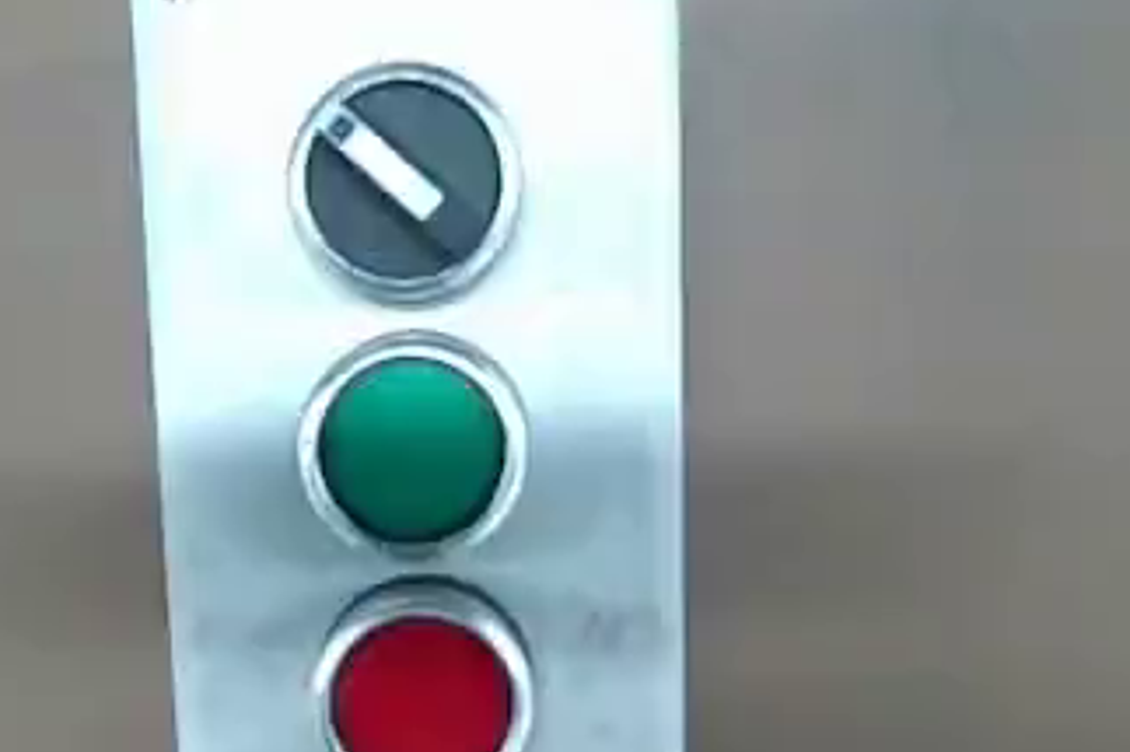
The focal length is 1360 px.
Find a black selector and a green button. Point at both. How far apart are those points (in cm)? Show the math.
Black selector: at (404, 180), depth ≈ 16.3 cm
Green button: at (414, 438), depth ≈ 17.3 cm
Gap across the image ≈ 3.1 cm
Depth gap = 17.3 - 16.3 = 1.0 cm
Total distance = sqrt(gap across the image^2 + depth gap^2) = sqrt(3.1^2 + 1.0^2) = 3.3 cm
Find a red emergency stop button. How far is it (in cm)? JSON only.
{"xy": [425, 694], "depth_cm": 17.5}
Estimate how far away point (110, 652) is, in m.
0.26
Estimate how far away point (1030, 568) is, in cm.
24.7
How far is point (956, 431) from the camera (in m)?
0.24
